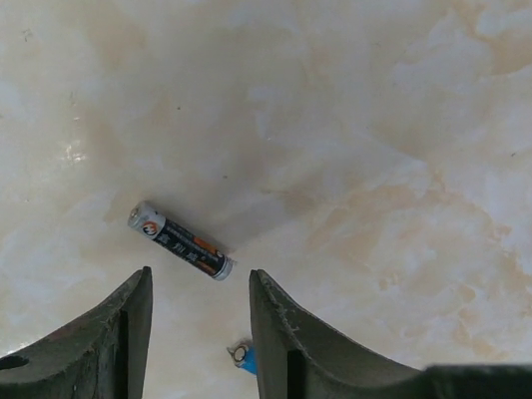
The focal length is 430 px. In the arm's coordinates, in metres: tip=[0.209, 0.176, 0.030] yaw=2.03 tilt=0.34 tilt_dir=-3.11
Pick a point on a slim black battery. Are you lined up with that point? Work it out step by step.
Slim black battery: at (180, 240)
Where the gripper would land: (195, 257)
Offset right in the image ≈ -0.005 m
Offset up in the image ≈ 0.007 m
Image right, in the arm's axes = (cos(yaw), sin(yaw)) = (cos(2.03), sin(2.03)) = (-0.443, 0.896)
Image up, in the arm's axes = (-sin(yaw), cos(yaw)) = (-0.896, -0.443)
Move = offset right · image right + offset up · image up = -0.005 · (-0.443, 0.896) + 0.007 · (-0.896, -0.443) = (-0.004, -0.008) m
Goal = tip + move = (0.209, 0.176) + (-0.004, -0.008) = (0.205, 0.168) m
Distance to move = √((-0.004)² + (-0.008)²) = 0.009 m
Lined up (within 0.02 m)? 0.009 < 0.02, so yes
